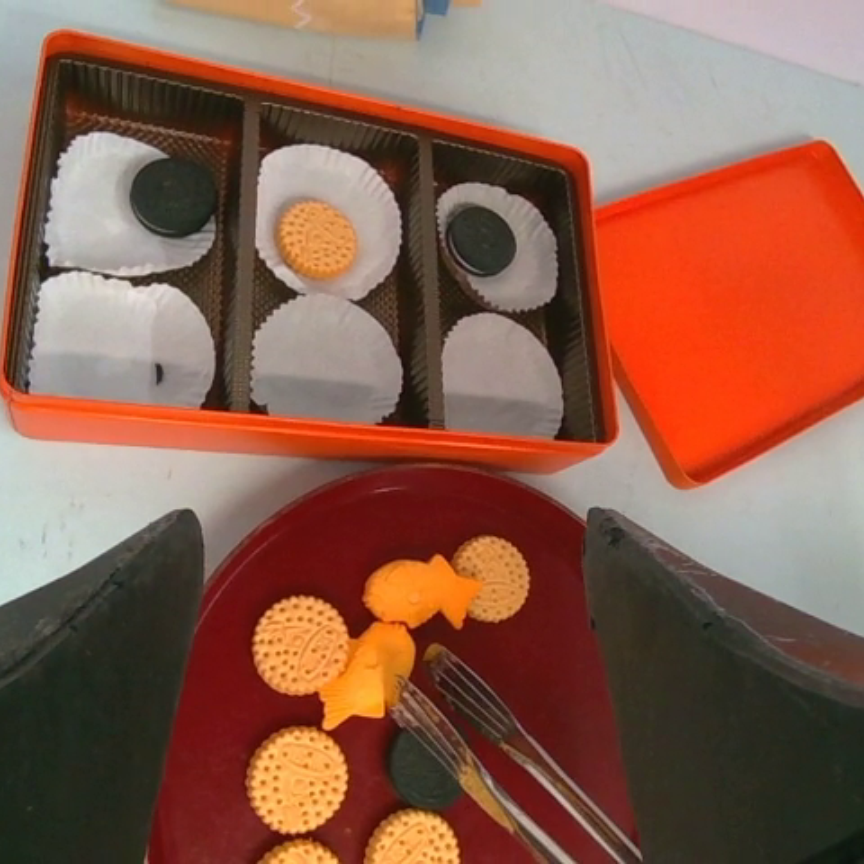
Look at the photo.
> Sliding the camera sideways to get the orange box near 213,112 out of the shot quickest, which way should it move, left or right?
Right
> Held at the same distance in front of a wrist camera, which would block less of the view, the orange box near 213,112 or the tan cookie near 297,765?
The tan cookie
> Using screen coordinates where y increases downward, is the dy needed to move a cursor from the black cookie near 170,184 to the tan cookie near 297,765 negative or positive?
Positive
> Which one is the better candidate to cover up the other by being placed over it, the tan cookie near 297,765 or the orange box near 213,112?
The orange box
